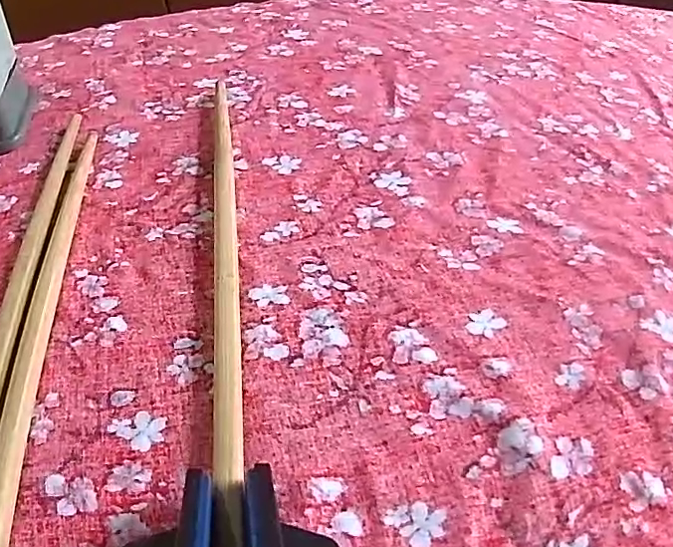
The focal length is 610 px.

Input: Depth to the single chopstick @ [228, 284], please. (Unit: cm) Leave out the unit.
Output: 16.5
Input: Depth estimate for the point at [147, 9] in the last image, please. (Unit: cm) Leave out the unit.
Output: 121.7
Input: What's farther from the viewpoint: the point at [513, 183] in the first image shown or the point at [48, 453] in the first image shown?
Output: point at [513, 183] in the first image shown
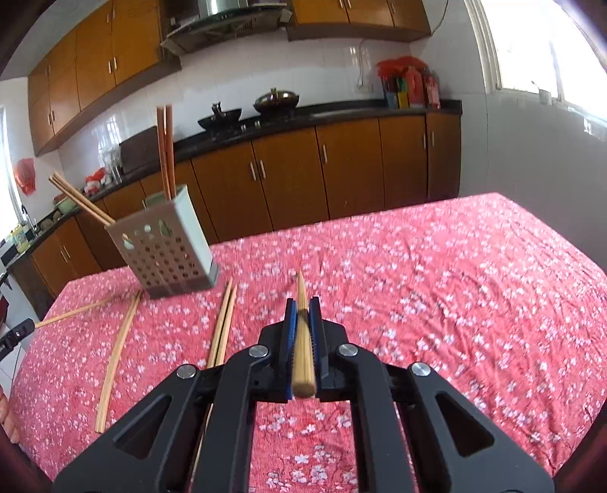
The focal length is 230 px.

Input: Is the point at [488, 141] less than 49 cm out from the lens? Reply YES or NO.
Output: NO.
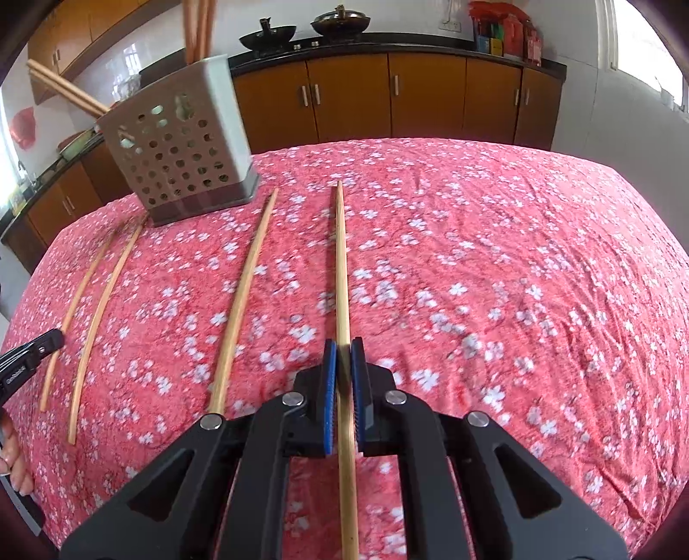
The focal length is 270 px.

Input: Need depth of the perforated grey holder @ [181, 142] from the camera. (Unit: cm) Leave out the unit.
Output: 17.3
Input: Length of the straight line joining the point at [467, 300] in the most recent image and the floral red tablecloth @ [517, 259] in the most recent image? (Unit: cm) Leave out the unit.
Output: 5.9
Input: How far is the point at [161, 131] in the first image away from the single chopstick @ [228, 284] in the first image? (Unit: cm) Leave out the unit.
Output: 9.5
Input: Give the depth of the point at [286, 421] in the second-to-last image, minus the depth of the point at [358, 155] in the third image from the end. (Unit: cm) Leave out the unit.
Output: -6.2
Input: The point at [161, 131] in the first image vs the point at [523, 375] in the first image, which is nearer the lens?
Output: point at [523, 375] in the first image
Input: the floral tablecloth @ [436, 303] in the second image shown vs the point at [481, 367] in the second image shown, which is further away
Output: floral tablecloth @ [436, 303] in the second image shown
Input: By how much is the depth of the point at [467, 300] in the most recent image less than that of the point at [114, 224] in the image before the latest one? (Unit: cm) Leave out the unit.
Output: 9.6
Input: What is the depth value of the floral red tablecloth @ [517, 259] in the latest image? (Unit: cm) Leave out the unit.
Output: 15.8
